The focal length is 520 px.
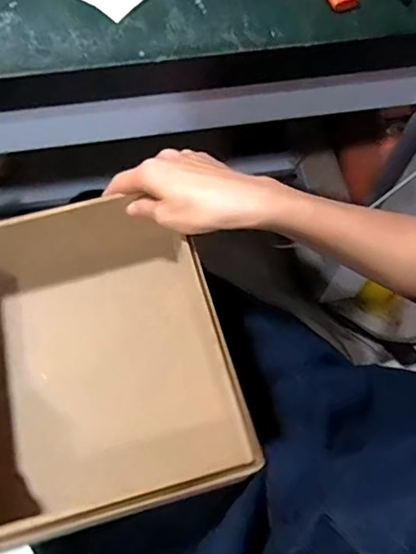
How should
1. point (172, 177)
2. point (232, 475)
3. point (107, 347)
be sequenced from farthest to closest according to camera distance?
point (107, 347) → point (172, 177) → point (232, 475)

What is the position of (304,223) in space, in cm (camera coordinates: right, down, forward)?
(7.3, -4.1, 39.7)

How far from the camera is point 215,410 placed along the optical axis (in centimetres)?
46.7

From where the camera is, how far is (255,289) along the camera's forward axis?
1.107 metres

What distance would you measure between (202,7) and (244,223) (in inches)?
7.20

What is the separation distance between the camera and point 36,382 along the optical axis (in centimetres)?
48.6

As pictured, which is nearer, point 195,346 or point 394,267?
point 394,267

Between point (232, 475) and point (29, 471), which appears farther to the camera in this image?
point (29, 471)

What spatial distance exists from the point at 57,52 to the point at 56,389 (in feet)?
0.976

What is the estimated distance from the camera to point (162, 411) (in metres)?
0.476

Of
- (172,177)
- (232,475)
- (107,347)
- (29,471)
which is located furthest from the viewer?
(107,347)

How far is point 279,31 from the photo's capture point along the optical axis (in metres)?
0.401

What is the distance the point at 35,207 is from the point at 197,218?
708 mm

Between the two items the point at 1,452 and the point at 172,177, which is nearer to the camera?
the point at 172,177

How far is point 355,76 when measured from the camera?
45.1 centimetres

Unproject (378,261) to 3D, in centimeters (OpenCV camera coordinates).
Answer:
(13.1, -1.2, 40.5)

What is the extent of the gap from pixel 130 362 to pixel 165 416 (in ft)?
0.200

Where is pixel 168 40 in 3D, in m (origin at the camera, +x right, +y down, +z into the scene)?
(-0.031, -0.186, 0.393)

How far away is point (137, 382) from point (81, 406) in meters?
0.056

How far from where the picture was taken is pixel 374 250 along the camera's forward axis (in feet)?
1.317

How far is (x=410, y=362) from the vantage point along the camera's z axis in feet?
3.469

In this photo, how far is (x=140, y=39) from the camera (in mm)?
392

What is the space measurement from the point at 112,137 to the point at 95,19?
0.422 ft
